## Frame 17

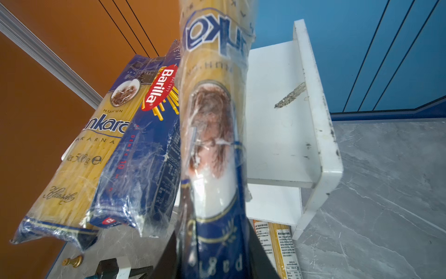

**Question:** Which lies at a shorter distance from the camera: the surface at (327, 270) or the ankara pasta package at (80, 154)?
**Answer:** Comparing the surface at (327, 270) with the ankara pasta package at (80, 154), the nearer to the camera is the ankara pasta package at (80, 154).

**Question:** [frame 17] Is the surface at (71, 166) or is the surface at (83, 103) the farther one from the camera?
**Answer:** Seen from the camera, of the surface at (71, 166) and the surface at (83, 103) the further one is the surface at (83, 103).

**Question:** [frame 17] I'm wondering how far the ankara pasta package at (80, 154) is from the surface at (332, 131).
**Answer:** Measured in 3D, the distance from the surface at (332, 131) to the ankara pasta package at (80, 154) is 9.6 in.

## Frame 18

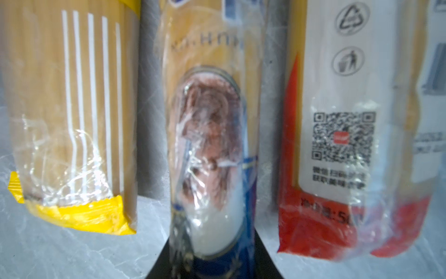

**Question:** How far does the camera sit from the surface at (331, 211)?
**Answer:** The distance from the camera to the surface at (331, 211) is 3.1 in.

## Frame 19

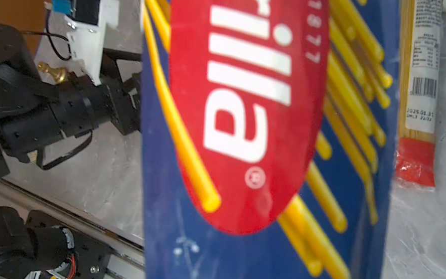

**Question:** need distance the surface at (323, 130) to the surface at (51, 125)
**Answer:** The 3D distance between the surface at (323, 130) and the surface at (51, 125) comes to 15.5 in.

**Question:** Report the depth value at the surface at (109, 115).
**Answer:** The surface at (109, 115) sits 16.9 in from the camera.

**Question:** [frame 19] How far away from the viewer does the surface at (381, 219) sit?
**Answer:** The surface at (381, 219) has a depth from the camera of 2.5 in.

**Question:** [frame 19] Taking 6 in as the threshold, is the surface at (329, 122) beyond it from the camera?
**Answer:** no

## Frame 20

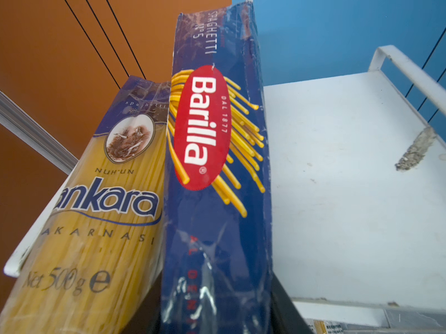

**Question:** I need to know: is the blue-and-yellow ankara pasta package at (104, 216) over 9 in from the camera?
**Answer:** no

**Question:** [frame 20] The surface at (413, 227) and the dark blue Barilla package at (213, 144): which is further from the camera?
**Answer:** Between the surface at (413, 227) and the dark blue Barilla package at (213, 144), the more distant from the lens is the surface at (413, 227).

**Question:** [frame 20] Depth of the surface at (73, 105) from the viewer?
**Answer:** The distance between the lens and the surface at (73, 105) is 18.7 in.

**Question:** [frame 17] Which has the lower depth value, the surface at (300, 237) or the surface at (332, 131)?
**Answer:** Looking at the surface at (300, 237) and the surface at (332, 131), the camera sits closer to the surface at (332, 131).

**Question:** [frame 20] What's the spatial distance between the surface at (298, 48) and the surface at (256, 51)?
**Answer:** The Euclidean distance from the surface at (298, 48) to the surface at (256, 51) measures 11.0 in.

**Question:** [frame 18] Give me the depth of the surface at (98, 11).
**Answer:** Along the camera's viewing axis, the surface at (98, 11) is 3.0 in out.

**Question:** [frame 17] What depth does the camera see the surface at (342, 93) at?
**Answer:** The distance between the lens and the surface at (342, 93) is 17.4 in.

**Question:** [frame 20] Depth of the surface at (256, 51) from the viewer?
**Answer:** The surface at (256, 51) lies at roughly 4.3 in from the camera.

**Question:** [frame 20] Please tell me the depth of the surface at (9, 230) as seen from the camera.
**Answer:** Looking through the camera, the surface at (9, 230) is about 19.7 in away.

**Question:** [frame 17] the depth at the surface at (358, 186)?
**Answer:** From the lens, the surface at (358, 186) is about 15.2 in away.

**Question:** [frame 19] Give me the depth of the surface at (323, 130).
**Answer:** The camera's distance to the surface at (323, 130) comes out to 2.3 in.

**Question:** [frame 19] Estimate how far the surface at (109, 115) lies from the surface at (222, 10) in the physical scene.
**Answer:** Taking depth into account, the surface at (222, 10) and the surface at (109, 115) are 15.3 in apart.

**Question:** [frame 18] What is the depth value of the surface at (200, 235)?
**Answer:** The surface at (200, 235) is at a depth of 2.1 in.

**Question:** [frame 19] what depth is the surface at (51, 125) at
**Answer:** The depth of the surface at (51, 125) is 15.6 in.

